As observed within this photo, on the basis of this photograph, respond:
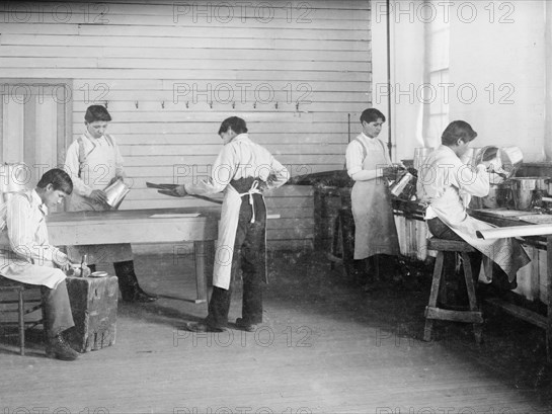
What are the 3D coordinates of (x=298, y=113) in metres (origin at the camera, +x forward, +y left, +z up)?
(9.28, -0.31, 1.29)

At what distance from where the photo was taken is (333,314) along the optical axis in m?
5.67

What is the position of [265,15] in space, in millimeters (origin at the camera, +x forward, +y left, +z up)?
(9171, 138, 2616)

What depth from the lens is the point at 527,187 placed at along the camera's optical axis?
15.7 ft

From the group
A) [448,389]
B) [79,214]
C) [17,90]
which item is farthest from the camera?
[17,90]

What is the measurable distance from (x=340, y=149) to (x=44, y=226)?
5438 mm

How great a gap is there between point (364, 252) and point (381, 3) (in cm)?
421

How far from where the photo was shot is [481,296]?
6.18 metres

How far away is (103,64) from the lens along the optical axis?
8.86 meters

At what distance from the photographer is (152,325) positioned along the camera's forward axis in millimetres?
5413

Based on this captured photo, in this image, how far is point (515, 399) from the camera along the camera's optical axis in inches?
145

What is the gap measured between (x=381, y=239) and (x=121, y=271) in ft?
8.43

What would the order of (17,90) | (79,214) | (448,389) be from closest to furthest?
(448,389) < (79,214) < (17,90)

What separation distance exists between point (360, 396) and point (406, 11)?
20.4 ft

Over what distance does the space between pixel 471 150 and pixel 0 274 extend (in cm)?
412

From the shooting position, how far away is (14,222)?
4444 millimetres

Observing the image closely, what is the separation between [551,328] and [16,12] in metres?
7.52

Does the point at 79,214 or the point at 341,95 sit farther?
the point at 341,95

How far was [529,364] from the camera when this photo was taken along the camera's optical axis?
4.26 metres

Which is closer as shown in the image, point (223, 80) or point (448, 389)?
point (448, 389)

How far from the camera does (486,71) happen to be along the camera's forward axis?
21.8 feet

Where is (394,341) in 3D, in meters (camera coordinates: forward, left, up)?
(4.81, -0.85, -0.96)

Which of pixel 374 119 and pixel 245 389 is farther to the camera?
pixel 374 119
